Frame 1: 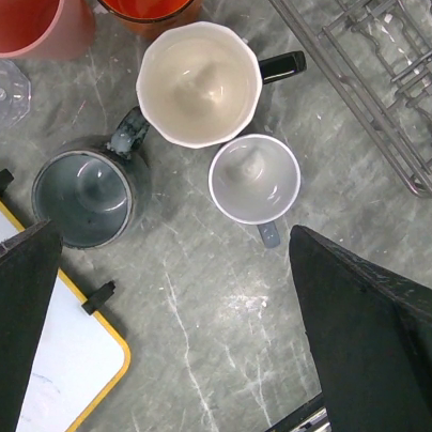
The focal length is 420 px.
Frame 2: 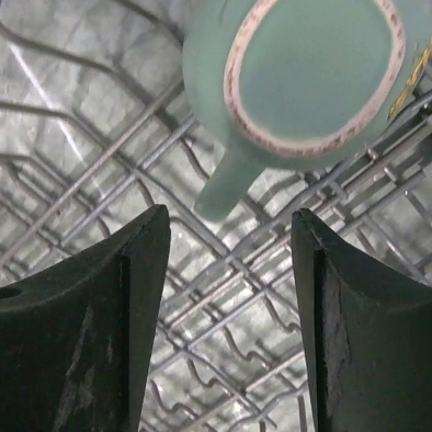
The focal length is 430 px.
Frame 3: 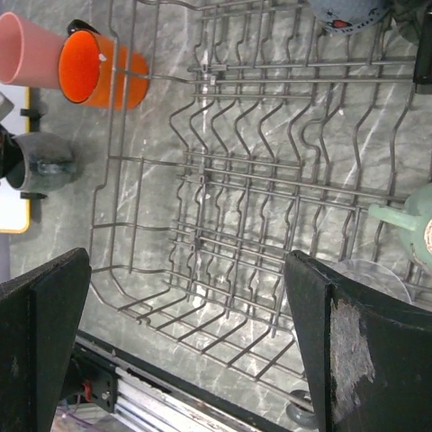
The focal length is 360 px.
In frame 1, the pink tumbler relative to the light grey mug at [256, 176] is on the left.
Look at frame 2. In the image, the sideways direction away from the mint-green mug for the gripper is left.
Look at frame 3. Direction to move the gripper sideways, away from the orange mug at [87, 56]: right.
